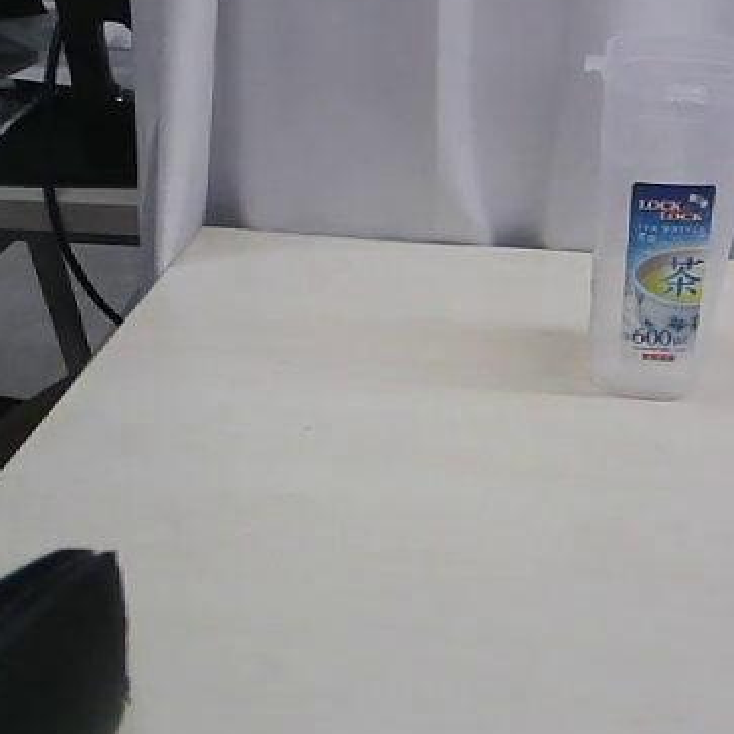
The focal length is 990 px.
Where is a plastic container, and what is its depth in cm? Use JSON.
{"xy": [682, 96], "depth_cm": 42.9}
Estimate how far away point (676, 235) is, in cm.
46.5
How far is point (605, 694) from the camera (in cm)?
35.5
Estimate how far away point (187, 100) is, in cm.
62.1
